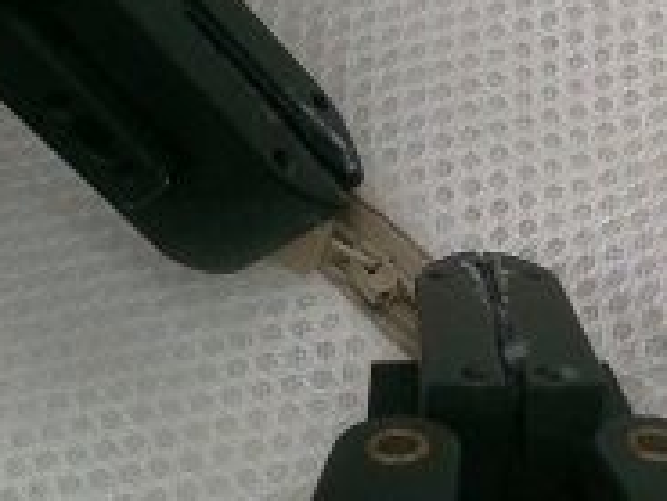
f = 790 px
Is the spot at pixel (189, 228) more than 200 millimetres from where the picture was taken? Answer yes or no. no
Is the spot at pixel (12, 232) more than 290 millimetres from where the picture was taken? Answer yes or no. no
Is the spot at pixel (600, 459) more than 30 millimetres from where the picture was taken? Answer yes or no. yes
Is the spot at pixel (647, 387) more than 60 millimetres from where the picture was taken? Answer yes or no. yes
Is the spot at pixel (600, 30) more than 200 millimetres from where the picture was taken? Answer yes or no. no
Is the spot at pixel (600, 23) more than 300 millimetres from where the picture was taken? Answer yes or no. no
